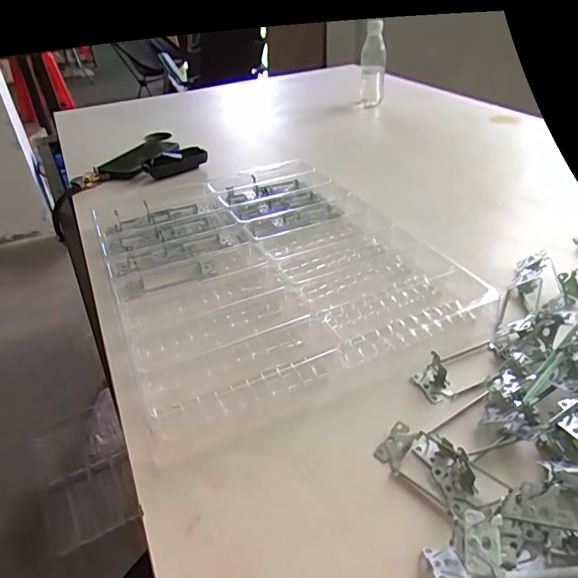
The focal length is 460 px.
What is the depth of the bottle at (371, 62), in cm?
103.4
